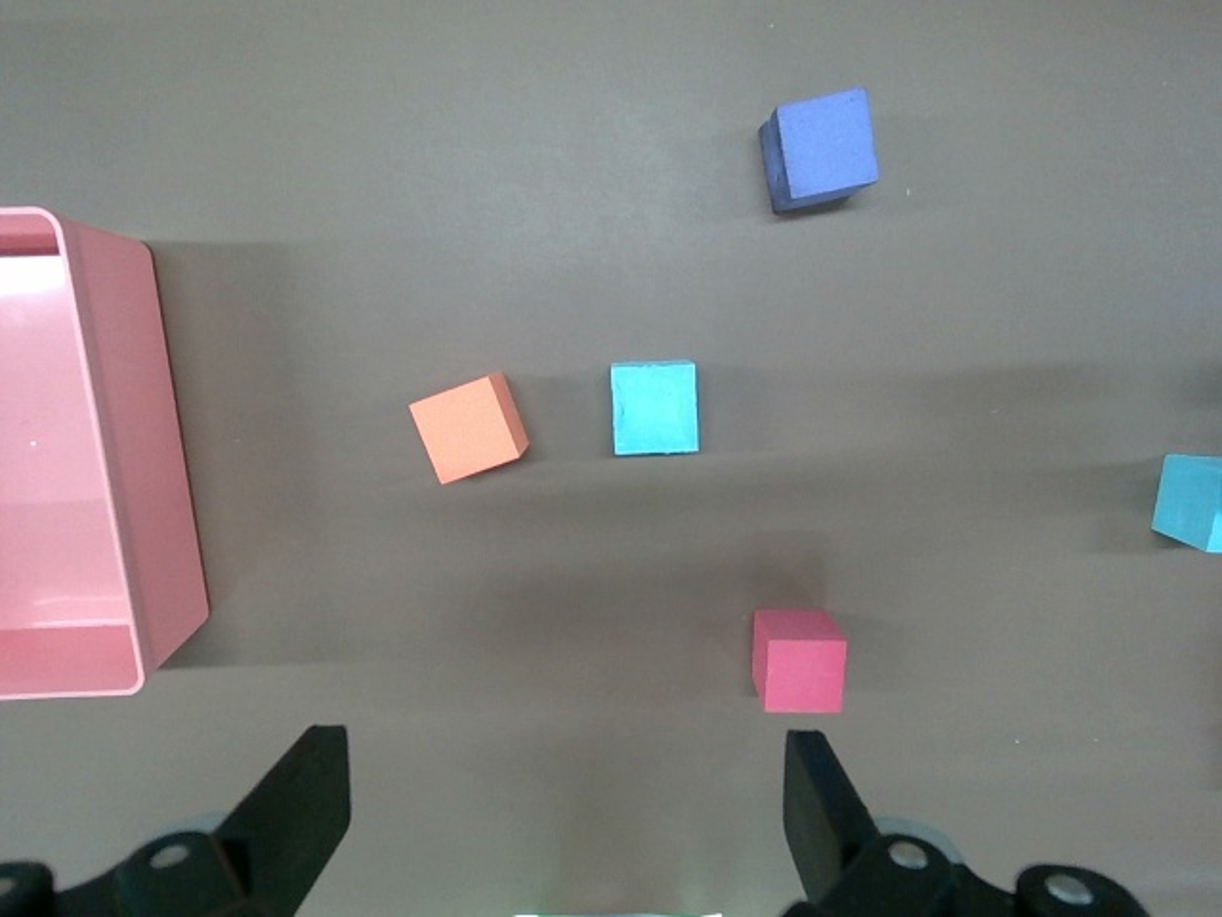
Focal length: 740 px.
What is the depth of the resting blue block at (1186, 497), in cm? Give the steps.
True size ~ 6.7 cm
Edges: (1186, 455), (1186, 543)
Size in pixels = 543 - 455 = 88 px
Distance = focal length * true size / size in pixels = 740 * 6.7 / 88 = 56.3 cm
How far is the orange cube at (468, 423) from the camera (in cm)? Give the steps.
True size ~ 5.9 cm
Edges: (456, 389), (485, 469)
Size in pixels = sqrt((485 - 456)**2 + (469 - 389)**2) = 85 px
Distance = focal length * true size / size in pixels = 740 * 5.9 / 85 = 51.4 cm
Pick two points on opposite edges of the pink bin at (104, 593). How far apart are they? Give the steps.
True size ~ 31.5 cm
Edges: (104, 232), (104, 694)
Size in pixels = 694 - 232 = 462 px
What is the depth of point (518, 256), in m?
0.55
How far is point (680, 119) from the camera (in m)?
0.53
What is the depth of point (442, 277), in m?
0.55
